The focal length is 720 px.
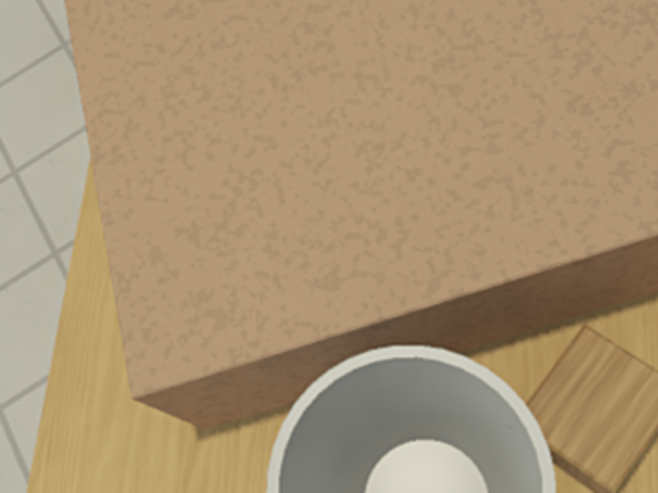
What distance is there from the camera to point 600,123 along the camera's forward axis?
8.97 inches

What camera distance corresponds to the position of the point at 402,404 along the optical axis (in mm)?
223

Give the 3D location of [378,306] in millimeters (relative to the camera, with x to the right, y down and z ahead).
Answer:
(15, 19, 218)

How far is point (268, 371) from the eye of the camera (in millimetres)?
233

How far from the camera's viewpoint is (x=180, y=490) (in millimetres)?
274

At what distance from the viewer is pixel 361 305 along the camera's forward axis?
0.219 meters

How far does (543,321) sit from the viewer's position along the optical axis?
0.266 metres

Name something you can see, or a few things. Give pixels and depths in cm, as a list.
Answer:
- box (389, 118): 24.3 cm
- block (600, 409): 23.2 cm

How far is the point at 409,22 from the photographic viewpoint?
256 millimetres

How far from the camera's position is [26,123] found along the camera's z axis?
361mm
